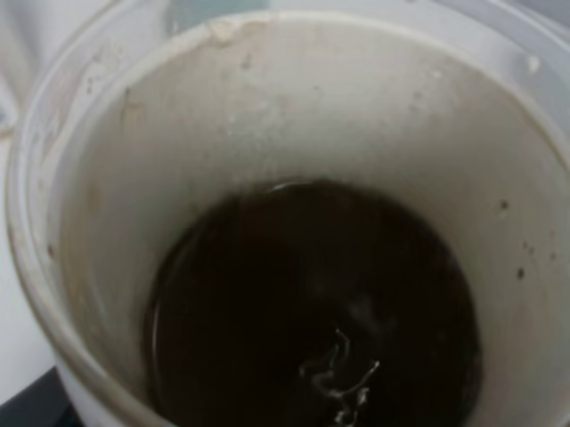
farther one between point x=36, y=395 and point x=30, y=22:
Point x=30, y=22
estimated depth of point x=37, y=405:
8.5 centimeters
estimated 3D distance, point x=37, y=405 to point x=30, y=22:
31.1 centimeters
